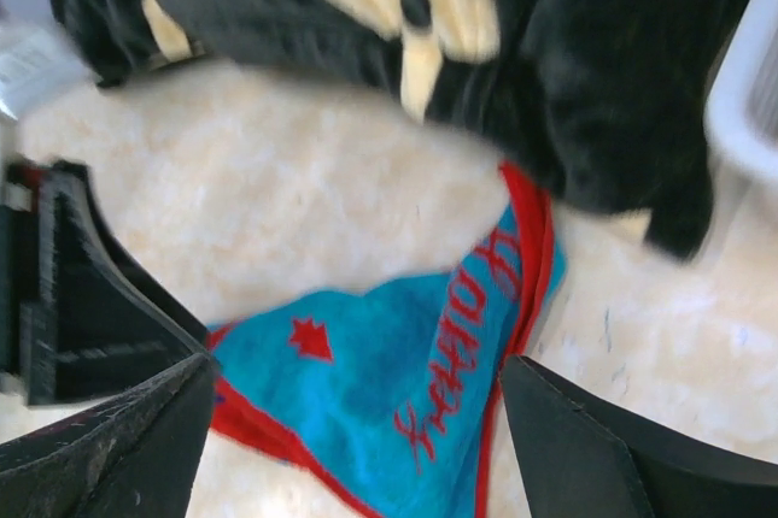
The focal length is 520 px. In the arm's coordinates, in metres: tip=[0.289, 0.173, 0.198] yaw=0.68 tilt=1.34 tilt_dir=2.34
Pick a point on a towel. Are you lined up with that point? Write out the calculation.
Towel: at (358, 392)
Spot straight below the gripper: (481, 453)
Offset right in the image: about -0.063 m
Offset up in the image: about 0.035 m
Image right, in the arm's axes = (cos(yaw), sin(yaw)) = (cos(0.68), sin(0.68)) = (0.778, 0.629)
Image up, in the arm's axes = (-sin(yaw), cos(yaw)) = (-0.629, 0.778)
Move = offset right * image right + offset up * image up = -0.063 * (0.778, 0.629) + 0.035 * (-0.629, 0.778) = (-0.071, -0.012) m
Target = tip + move = (0.289, 0.173) + (-0.071, -0.012) = (0.218, 0.161) m
Distance to move = sqrt((-0.071)^2 + (-0.012)^2) = 0.072 m
Lined up (within 0.02 m)? 0.072 >= 0.02, so no
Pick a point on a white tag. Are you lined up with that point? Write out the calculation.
White tag: at (11, 65)
Spot straight below the gripper: (481, 453)
Offset right in the image: about -0.126 m
Offset up in the image: about 0.120 m
Image right, in the arm's axes = (cos(yaw), sin(yaw)) = (cos(0.68), sin(0.68)) = (0.778, 0.629)
Image up, in the arm's axes = (-sin(yaw), cos(yaw)) = (-0.629, 0.778)
Move = offset right * image right + offset up * image up = -0.126 * (0.778, 0.629) + 0.120 * (-0.629, 0.778) = (-0.174, 0.014) m
Target = tip + move = (0.289, 0.173) + (-0.174, 0.014) = (0.115, 0.187) m
Distance to move = sqrt((-0.174)^2 + 0.014^2) = 0.175 m
Lined up (within 0.02 m)? 0.175 >= 0.02, so no
